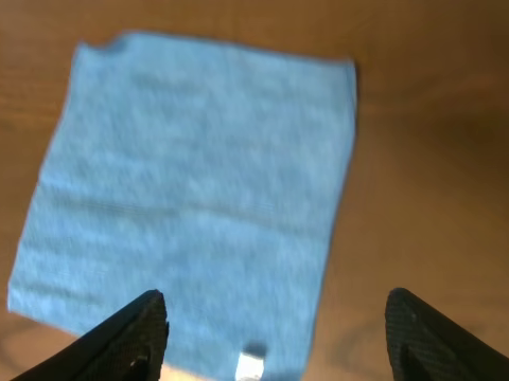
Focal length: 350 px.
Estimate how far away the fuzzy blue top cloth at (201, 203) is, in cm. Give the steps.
Real span ≈ 30.2 cm
Endpoints: (41, 170), (331, 230)
Span in the image = √((331 − 41)² + (230 − 170)²) = 296 px
Distance = focal length × real span / span in the image = 350 × 30.2 / 296 = 35.7 cm
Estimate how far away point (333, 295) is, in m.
0.30
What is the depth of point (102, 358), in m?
0.06
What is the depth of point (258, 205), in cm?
32.0
